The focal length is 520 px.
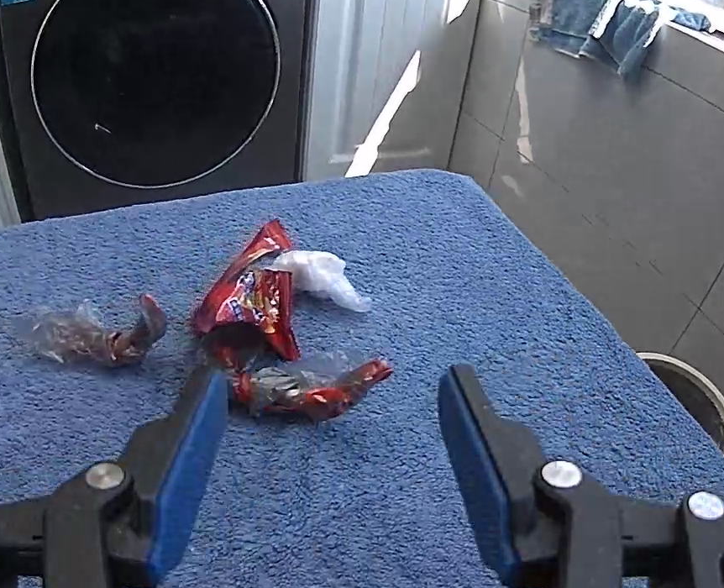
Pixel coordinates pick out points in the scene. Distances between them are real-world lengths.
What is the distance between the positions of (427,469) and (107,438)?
201 mm

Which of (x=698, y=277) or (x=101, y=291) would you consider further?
(x=698, y=277)

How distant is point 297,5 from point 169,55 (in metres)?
0.269

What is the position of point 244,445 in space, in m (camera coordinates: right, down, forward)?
(-0.071, 0.095, 0.304)

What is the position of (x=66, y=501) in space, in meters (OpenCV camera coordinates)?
(-0.046, 0.035, 0.068)

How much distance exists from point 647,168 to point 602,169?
0.107 metres

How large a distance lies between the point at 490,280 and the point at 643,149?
1.801 ft

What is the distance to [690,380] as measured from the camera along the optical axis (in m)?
0.681

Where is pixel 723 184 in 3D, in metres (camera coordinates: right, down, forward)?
(0.564, -0.152, 0.643)

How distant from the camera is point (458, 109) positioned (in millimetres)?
1242

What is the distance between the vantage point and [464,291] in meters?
0.435

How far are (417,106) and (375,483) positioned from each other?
1.063 m

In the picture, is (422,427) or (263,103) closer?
(422,427)

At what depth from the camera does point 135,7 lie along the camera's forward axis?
2.424 ft

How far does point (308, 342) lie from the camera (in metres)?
0.374

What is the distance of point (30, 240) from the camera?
0.407 m

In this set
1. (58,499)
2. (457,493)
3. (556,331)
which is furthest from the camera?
(556,331)

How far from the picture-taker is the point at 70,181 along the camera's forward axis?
0.909m

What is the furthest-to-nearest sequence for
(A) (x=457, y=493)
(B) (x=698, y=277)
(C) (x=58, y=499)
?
(B) (x=698, y=277), (A) (x=457, y=493), (C) (x=58, y=499)

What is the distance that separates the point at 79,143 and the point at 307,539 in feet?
2.953

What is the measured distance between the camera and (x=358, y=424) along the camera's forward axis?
0.327 m

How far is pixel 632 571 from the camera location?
7.0 cm

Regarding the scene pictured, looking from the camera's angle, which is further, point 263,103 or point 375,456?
point 263,103
